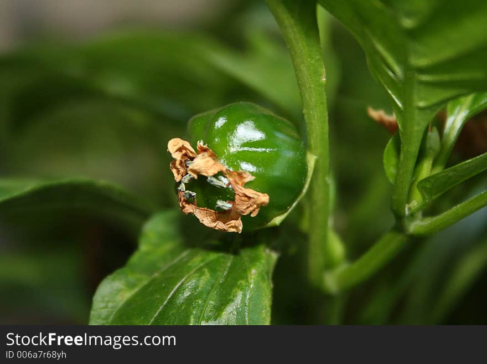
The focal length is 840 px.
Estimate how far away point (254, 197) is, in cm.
12.3
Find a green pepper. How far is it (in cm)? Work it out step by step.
Position in the image: (250, 155)
Endpoints: (207, 111), (294, 202)
Span in pixels = sqrt((294 - 207)^2 + (202 - 111)^2) = 126 px
Physical span ≈ 1.9 cm
Distance from the camera = focal length * physical span / span in pixels = 840 * 1.9 / 126 = 12.7 cm
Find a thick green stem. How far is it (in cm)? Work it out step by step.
Position in the image: (365, 263)
Endpoints: (326, 290), (405, 235)
Span in pixels = sqrt((405 - 326)^2 + (290 - 235)^2) = 96 px
Physical span ≈ 1.5 cm
Distance from the camera = focal length * physical span / span in pixels = 840 * 1.5 / 96 = 13.1 cm
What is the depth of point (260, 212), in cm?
12.6
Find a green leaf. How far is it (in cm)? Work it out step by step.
Position in the image: (186, 280)
Endpoints: (99, 285), (269, 277)
Span in pixels = sqrt((269 - 99)^2 + (285 - 277)^2) = 170 px
Physical span ≈ 2.7 cm
Distance from the camera = focal length * physical span / span in pixels = 840 * 2.7 / 170 = 13.3 cm
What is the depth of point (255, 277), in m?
0.130
